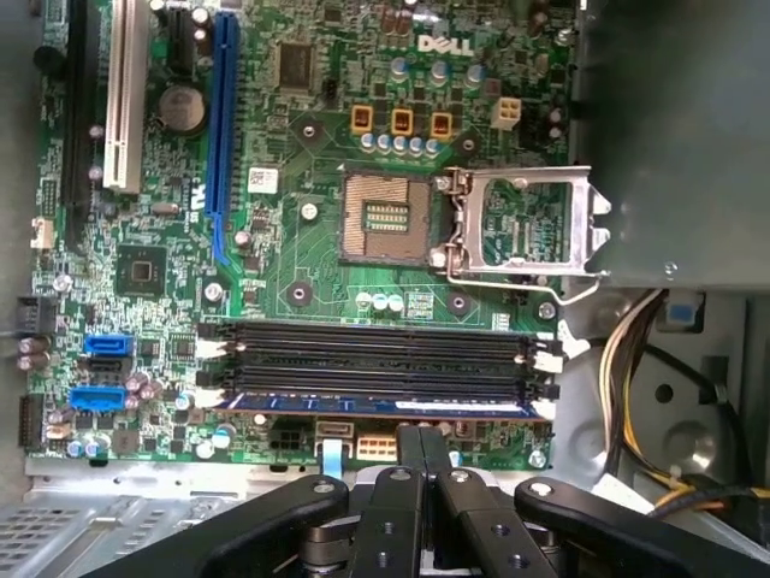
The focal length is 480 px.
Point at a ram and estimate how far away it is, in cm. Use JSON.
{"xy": [385, 406], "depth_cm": 20.5}
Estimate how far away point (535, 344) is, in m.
0.215
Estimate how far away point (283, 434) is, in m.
0.219
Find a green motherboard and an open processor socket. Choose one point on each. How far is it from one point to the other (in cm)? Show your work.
Green motherboard: pixel (302, 277), depth ≈ 22.0 cm
Open processor socket: pixel (385, 217), depth ≈ 22.1 cm
Offset across the image ≈ 4.7 cm
Depth offset = 22.1 - 22.0 = 0.1 cm
Total distance = √(offset across the image² + depth offset²) = √(4.7² + 0.1²) = 4.7 cm
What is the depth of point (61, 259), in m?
0.212
